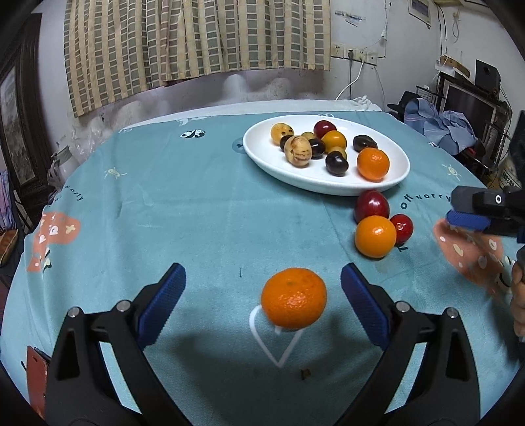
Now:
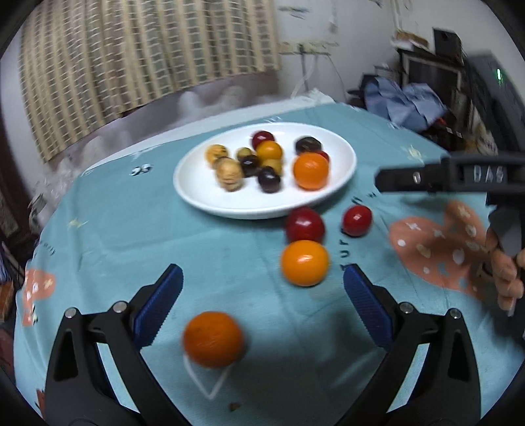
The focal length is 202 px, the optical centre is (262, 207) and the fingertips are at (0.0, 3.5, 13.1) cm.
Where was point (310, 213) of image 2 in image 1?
[380, 196]
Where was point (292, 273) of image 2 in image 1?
[366, 243]
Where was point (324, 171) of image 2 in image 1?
[386, 166]
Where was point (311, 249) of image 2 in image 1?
[385, 224]
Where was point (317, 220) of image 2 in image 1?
[386, 203]
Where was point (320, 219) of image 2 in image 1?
[387, 203]
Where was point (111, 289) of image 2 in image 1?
[157, 241]
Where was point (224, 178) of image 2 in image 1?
[296, 153]
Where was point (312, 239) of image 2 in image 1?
[384, 217]
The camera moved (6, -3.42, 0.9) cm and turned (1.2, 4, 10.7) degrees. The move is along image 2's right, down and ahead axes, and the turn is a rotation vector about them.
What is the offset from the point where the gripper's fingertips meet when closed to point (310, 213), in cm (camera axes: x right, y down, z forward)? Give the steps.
Match in image 1: (380, 196)
Lens distortion: too large to triangulate
Depth by eye ≈ 17.8 cm
Right of the camera = (x - centre x) * depth / focal length = (310 - 262) * 17.8 / 202 = 4.2 cm
Down from the camera = (y - centre y) * depth / focal length = (213 - 207) * 17.8 / 202 = 0.5 cm
Offset = (right, down, depth) - fingertips = (4.2, 0.5, 17.8) - (0.0, 3.5, 13.1) = (4.2, -3.0, 4.7) cm
Between the fingers? no
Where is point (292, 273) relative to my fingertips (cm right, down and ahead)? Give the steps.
Match in image 1: (366, 243)
Lens distortion: too large to triangulate
Depth by eye ≈ 14.6 cm
Right of the camera ≈ 2.3 cm
Down from the camera ≈ 5.0 cm
Offset = (right, down, depth) - fingertips = (2.3, 5.0, 14.6) - (0.0, 3.5, 13.1) = (2.3, 1.5, 1.5) cm
Between the fingers? no
